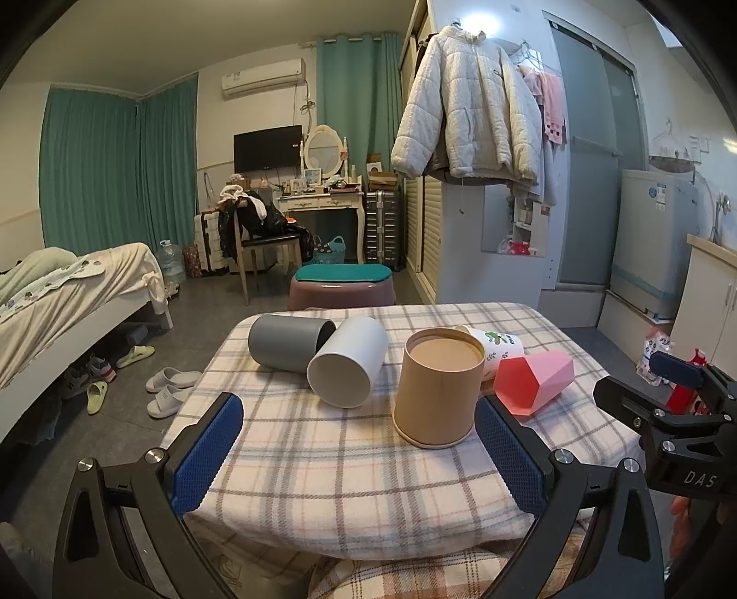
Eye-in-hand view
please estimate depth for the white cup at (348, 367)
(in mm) 272 mm
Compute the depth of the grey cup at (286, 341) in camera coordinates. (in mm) 327 mm
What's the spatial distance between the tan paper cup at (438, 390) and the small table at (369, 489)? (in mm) 101 mm
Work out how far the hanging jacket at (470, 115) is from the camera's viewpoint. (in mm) 833 mm
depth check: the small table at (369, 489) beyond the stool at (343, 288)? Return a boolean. false
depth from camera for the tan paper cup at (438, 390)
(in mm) 218 mm
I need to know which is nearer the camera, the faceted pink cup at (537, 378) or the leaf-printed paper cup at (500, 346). the faceted pink cup
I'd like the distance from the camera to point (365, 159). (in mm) 2408 mm
